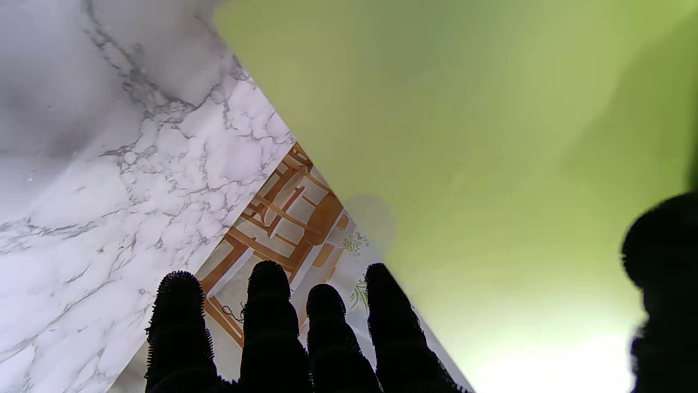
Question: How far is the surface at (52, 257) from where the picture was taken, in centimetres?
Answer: 17.8 centimetres

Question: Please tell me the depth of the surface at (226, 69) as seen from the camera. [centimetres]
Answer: 23.4 centimetres

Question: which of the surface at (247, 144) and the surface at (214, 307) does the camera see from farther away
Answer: the surface at (214, 307)

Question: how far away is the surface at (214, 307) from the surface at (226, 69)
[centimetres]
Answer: 45.8 centimetres

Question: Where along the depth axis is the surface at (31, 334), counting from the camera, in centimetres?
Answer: 19.5 centimetres

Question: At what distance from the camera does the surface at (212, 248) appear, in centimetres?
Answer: 43.2 centimetres

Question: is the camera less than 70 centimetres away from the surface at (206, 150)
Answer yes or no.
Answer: yes

